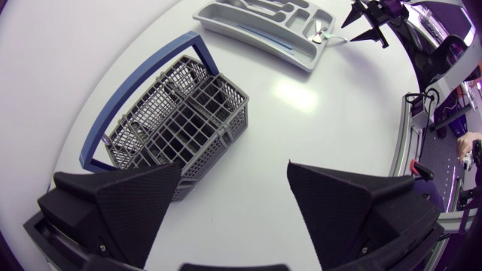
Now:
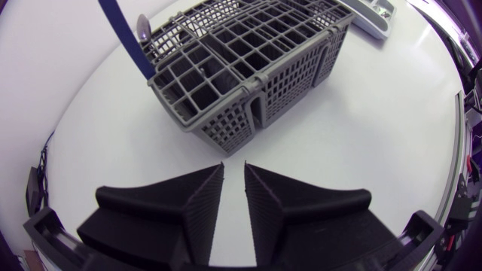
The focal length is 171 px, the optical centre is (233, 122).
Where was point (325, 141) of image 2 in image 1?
[245, 182]
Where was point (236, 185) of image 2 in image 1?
[190, 216]
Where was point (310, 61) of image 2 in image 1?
[214, 146]
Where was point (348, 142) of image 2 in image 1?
[263, 179]
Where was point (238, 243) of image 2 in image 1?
[200, 250]
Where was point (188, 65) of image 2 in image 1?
[139, 170]
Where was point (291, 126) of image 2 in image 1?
[218, 174]
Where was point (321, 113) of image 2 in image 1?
[240, 160]
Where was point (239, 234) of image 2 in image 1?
[200, 244]
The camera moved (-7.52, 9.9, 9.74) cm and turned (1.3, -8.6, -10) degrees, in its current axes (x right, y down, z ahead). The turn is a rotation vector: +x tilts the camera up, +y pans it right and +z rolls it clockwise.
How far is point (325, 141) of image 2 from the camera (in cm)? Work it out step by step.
Same point in image 1: (245, 182)
Lens distortion: too large to triangulate
Depth by eye: about 20.2 cm
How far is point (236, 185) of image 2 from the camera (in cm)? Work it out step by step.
Same point in image 1: (190, 216)
Lens distortion: too large to triangulate
Depth by eye: about 20.3 cm
